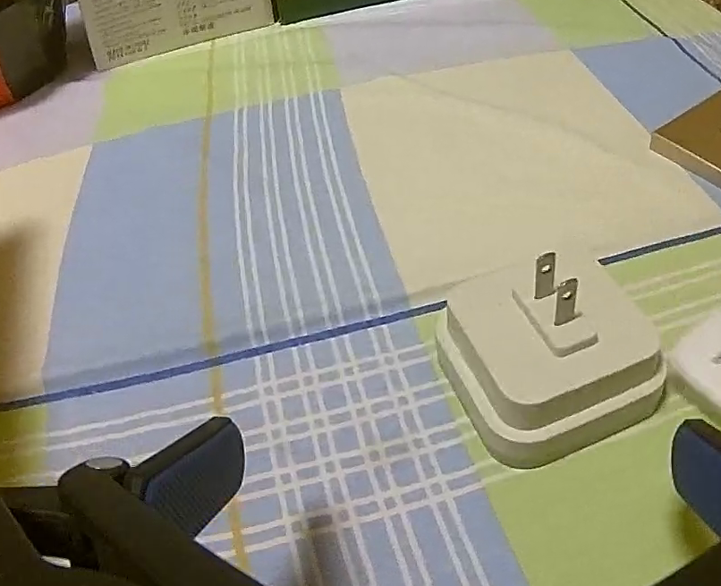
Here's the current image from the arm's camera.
(1) Need to know the nearer one: the spot at pixel x=713, y=191 or the spot at pixel x=169, y=120. Reply in plain English.
Solution: That would be the spot at pixel x=713, y=191.
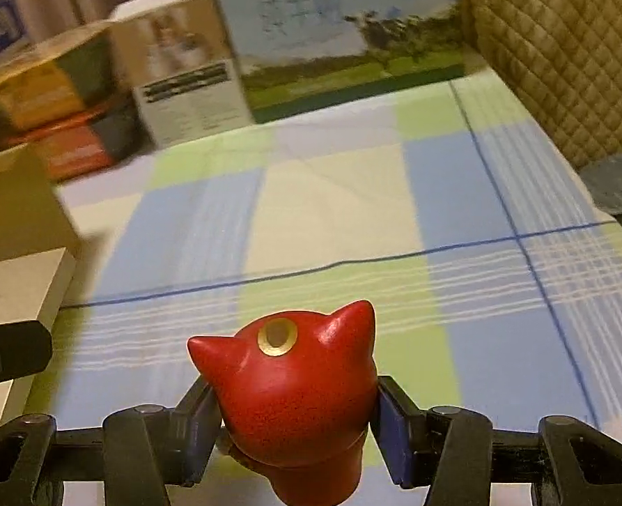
(2) Need to know the nearer one: the spot at pixel x=270, y=236 or the spot at pixel x=559, y=316. Reply in plain English.
Solution: That would be the spot at pixel x=559, y=316.
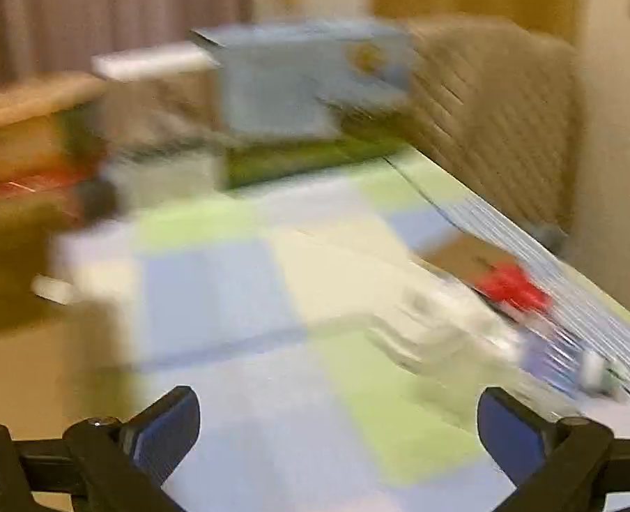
(3) Need to know the nearer one: the spot at pixel x=164, y=19 or the spot at pixel x=10, y=279. Reply in plain English.
Solution: That would be the spot at pixel x=10, y=279.
